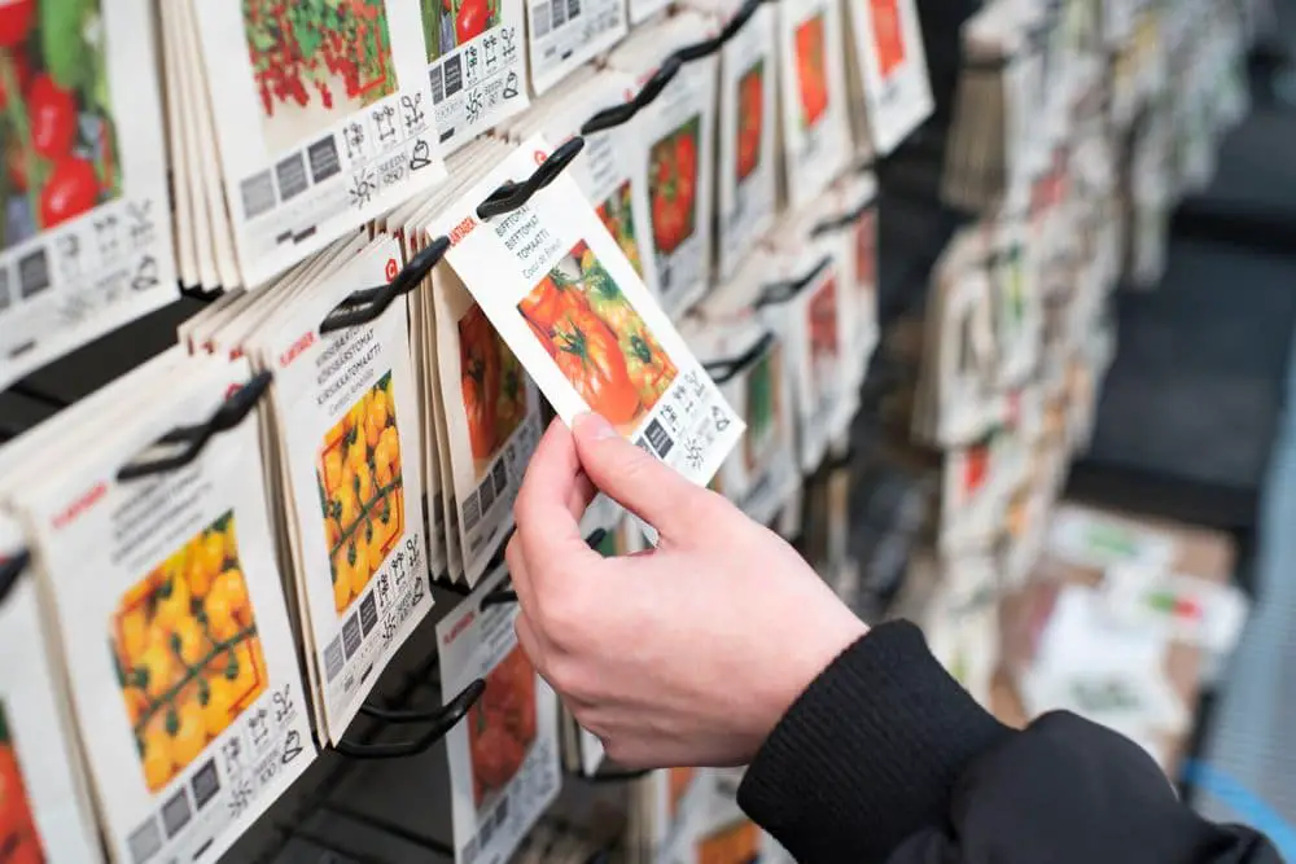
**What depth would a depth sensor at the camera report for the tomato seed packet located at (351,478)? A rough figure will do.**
26 in

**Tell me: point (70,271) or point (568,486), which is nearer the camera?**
point (70,271)

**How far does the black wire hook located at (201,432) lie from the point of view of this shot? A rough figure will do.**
23 in

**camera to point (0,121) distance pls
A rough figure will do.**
21 in

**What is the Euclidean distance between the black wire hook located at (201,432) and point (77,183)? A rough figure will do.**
3 in

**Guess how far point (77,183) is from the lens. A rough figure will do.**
22 in

